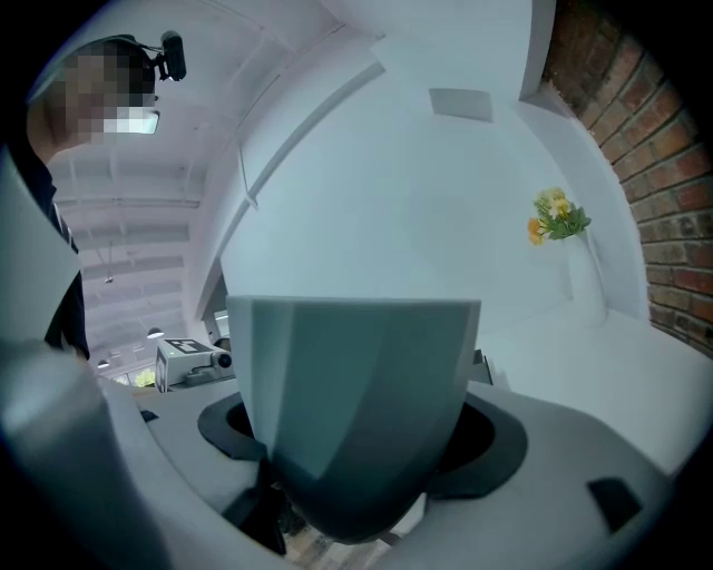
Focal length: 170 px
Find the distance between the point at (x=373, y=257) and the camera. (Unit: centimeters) around 70.2 centimeters
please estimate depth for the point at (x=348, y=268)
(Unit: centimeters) around 77.2 centimeters
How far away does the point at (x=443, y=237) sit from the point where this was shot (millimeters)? around 555 millimeters
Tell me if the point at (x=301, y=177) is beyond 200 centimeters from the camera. nope
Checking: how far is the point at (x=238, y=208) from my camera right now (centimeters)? around 116.4 centimeters
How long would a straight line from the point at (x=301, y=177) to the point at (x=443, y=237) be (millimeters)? around 833 millimeters
